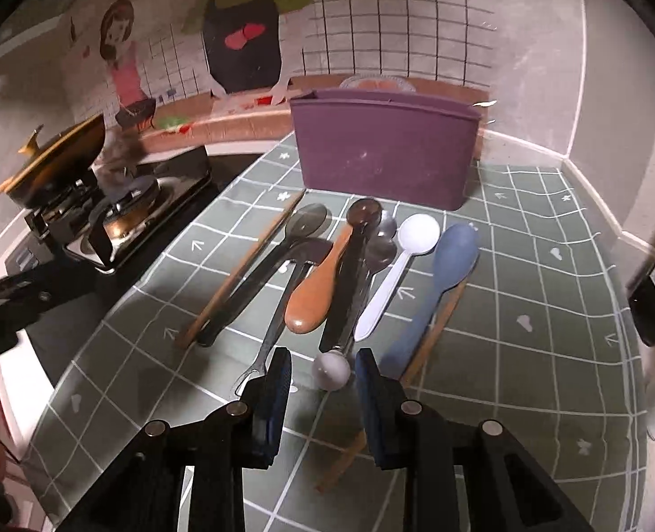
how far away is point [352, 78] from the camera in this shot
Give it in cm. 35.2 centimetres
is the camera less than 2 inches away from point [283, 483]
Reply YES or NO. NO
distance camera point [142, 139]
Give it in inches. 22.1 inches
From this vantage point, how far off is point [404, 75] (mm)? 322 millimetres
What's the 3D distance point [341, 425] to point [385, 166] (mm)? 229 millimetres
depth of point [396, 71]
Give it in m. 0.322 metres
